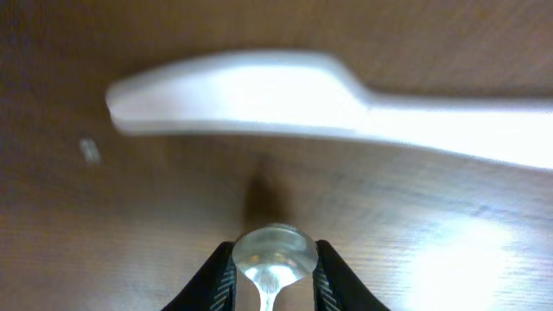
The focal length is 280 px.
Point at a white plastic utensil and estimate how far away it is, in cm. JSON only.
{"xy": [270, 92], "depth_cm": 10.1}
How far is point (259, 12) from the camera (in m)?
0.095
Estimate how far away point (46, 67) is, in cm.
9.5
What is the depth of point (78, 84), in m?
0.097
